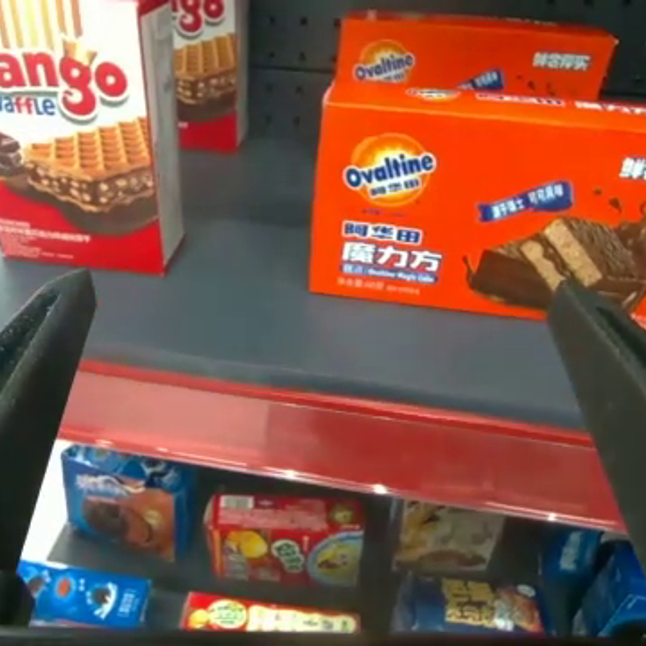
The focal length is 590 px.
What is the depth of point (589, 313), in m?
0.11
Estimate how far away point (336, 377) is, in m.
0.26
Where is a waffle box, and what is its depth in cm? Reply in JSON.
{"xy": [65, 60], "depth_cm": 25.7}
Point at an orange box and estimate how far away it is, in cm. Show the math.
Location: (496, 194)
Opposite edges: (522, 316), (541, 98)
Span in pixels = √((541 − 522)² + (316 − 98)²) = 219 px
True span ≈ 10.0 cm
Distance from the camera = focal length × true span / span in pixels = 590 × 10.0 / 219 = 26.9 cm
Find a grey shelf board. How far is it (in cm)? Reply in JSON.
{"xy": [228, 322], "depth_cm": 28.0}
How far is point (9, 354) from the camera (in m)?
0.09
